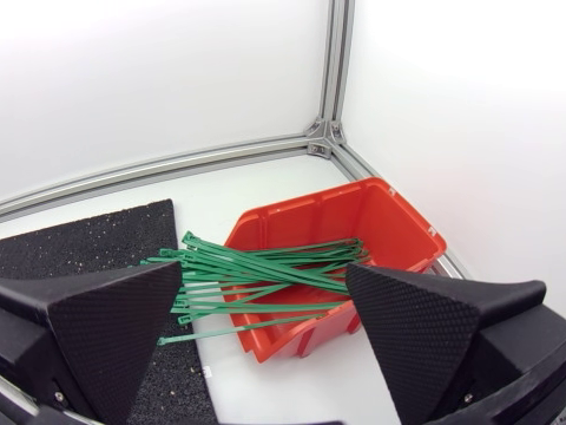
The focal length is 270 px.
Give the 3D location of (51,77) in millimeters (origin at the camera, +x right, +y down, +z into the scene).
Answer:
(-430, -248, 309)

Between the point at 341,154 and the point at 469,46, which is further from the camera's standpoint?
the point at 341,154

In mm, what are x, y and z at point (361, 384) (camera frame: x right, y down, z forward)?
(95, 203, 261)

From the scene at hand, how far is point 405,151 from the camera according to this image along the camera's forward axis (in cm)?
42.4

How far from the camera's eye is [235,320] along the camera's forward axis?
0.265m

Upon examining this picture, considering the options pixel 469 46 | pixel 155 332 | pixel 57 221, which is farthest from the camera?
pixel 57 221

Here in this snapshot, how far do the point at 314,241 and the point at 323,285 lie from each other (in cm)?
6.7

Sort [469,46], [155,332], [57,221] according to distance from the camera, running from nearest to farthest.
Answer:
[155,332] < [469,46] < [57,221]

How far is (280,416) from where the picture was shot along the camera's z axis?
23.2 cm

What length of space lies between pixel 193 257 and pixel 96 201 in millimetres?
346

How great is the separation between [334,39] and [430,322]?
547mm

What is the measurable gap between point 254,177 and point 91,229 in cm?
33.3

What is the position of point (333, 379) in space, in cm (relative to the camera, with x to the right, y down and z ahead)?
(6.1, 19.6, 26.7)

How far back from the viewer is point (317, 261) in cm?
35.6

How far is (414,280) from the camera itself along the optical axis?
65 mm

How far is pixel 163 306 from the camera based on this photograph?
0.280ft

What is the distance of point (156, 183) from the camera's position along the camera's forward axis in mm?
508

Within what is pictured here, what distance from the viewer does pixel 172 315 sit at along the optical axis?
30.1 centimetres

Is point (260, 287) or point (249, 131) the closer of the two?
point (260, 287)

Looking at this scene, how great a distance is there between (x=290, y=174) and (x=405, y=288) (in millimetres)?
497

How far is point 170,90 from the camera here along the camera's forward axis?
440 mm

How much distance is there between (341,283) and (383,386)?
0.481 feet

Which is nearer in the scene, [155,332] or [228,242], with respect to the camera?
[155,332]
